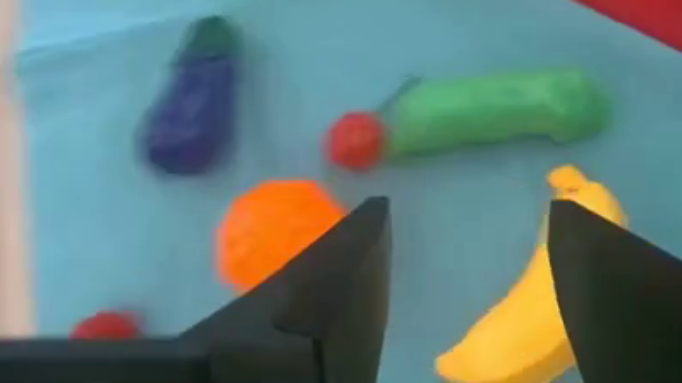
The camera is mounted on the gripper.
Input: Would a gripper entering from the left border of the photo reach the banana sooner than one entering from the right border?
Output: no
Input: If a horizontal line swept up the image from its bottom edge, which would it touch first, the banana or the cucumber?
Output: the banana
